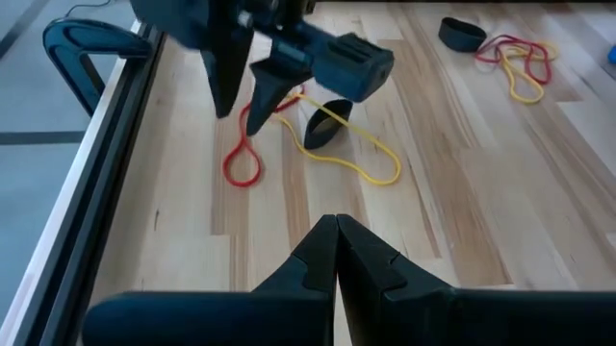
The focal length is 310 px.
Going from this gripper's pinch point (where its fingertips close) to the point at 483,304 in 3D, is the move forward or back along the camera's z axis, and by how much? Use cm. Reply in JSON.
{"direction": "back", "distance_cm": 7.4}

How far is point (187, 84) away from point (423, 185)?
9.46 inches

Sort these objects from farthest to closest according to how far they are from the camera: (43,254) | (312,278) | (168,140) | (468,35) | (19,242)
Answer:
(19,242) → (468,35) → (168,140) → (43,254) → (312,278)

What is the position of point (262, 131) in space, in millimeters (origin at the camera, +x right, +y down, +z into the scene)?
(-42, -40, 277)

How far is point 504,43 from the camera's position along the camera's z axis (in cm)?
37.4

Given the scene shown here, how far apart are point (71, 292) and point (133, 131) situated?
0.137 metres

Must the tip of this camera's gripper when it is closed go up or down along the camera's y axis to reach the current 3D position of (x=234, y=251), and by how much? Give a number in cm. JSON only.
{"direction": "down", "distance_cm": 3.2}

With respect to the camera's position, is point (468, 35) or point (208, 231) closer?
point (208, 231)

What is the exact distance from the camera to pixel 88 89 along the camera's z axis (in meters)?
0.318

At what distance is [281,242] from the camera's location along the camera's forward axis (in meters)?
0.218

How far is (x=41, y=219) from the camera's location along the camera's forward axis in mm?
1153

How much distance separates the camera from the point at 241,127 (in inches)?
10.87

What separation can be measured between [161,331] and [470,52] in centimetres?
41.6

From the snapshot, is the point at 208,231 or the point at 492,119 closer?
the point at 208,231

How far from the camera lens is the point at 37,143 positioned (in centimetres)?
135.7

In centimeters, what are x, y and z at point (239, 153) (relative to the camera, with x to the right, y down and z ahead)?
(-5.9, -1.9, 26.1)

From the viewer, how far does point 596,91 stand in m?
0.330

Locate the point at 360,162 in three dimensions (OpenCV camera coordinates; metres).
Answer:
(0.042, -0.011, 0.262)

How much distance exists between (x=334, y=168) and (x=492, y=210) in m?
0.127

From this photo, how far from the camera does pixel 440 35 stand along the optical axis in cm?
37.1

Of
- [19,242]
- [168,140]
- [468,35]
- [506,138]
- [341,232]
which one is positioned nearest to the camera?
[341,232]

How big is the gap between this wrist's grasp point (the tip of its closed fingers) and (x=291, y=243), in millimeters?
115

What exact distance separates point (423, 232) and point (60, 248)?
0.240 meters

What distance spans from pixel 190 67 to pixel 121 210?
0.550 ft

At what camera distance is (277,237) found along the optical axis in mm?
220

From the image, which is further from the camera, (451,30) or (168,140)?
(451,30)

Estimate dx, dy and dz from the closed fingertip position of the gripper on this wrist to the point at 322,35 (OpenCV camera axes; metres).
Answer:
(-0.003, -0.100, 0.070)
